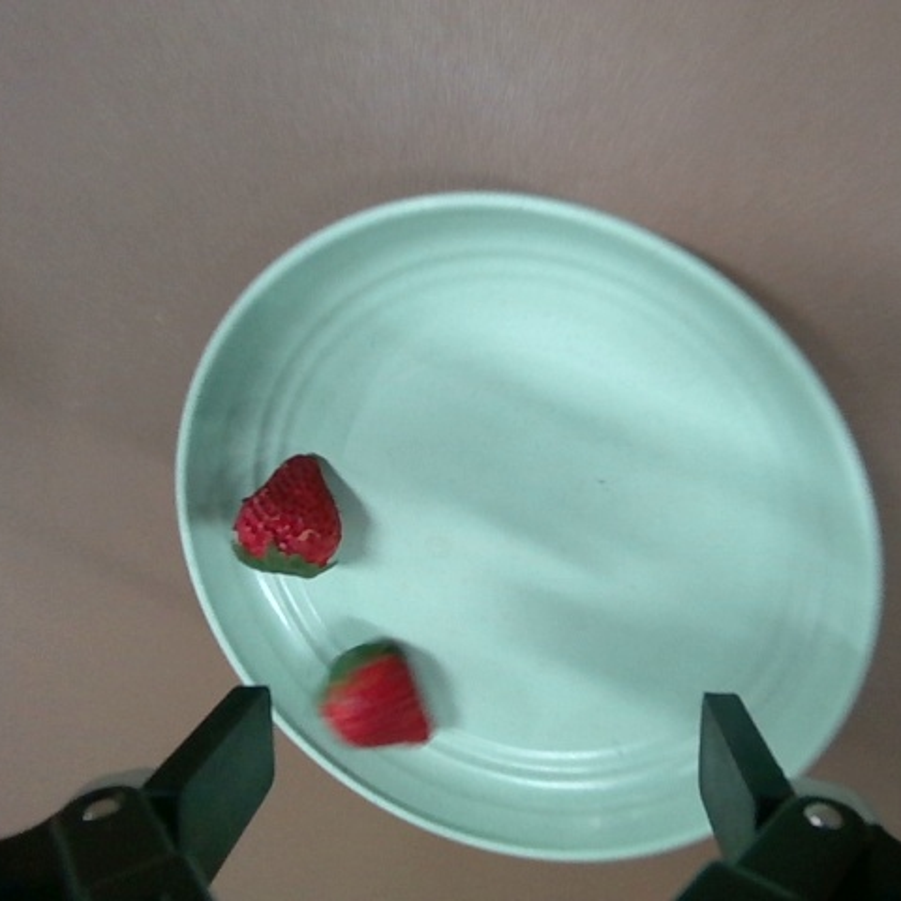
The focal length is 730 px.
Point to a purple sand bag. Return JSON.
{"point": null}
